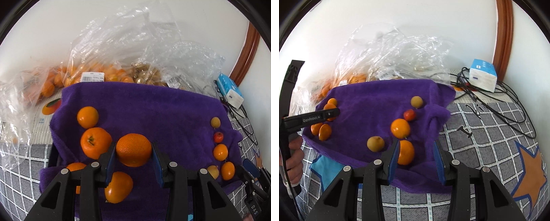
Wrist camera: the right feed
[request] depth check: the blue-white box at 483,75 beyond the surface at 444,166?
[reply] yes
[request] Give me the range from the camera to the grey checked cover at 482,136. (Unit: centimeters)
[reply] Depth: 16.3 centimeters.
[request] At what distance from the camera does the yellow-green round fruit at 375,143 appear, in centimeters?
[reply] The camera is 14.8 centimeters from the yellow-green round fruit at 375,143.
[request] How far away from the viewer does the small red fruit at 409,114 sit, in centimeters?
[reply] Around 18.4 centimeters.
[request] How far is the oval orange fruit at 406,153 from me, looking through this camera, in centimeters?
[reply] It's about 13.1 centimeters away.
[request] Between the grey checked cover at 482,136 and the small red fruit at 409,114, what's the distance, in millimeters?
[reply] Roughly 141 millimeters.
